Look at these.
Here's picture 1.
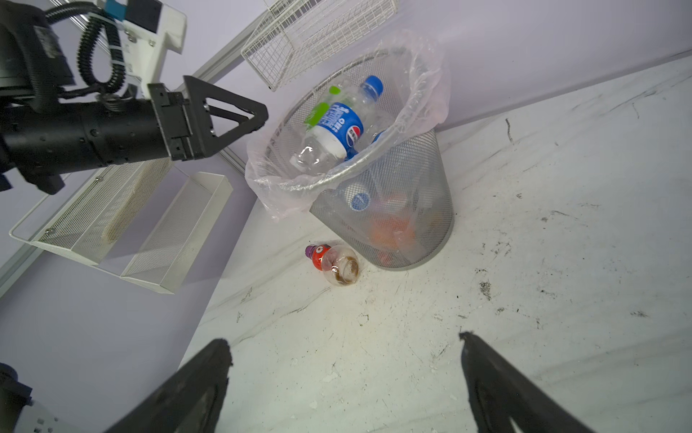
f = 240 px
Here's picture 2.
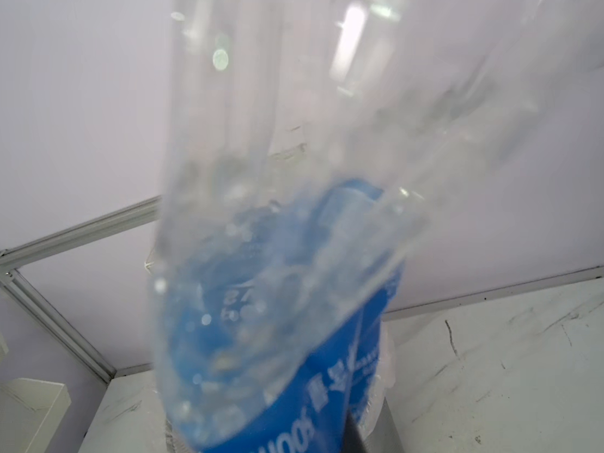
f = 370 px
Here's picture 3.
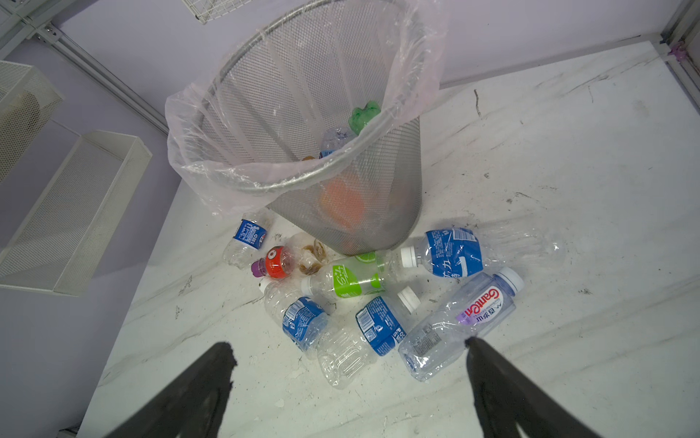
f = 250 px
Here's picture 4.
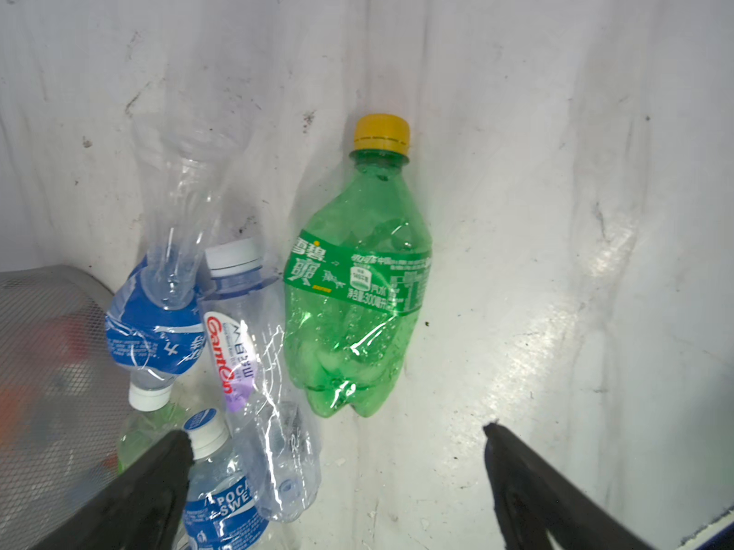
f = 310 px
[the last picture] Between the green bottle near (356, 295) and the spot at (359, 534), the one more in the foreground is the green bottle near (356, 295).
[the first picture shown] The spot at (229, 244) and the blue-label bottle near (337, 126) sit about 0.732 m from each other.
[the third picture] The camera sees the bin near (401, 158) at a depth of 0.268 m.
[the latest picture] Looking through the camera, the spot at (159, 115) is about 0.211 m away.
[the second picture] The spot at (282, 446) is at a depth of 0.068 m.
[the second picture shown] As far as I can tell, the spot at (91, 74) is 0.535 m from the camera.
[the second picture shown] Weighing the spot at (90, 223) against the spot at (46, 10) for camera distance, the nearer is the spot at (46, 10).
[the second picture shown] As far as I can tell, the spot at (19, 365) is 0.800 m from the camera.
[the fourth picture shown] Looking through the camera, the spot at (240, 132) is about 0.200 m away.
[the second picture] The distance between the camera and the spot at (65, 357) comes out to 0.904 m.
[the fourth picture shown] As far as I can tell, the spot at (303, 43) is 0.178 m from the camera.
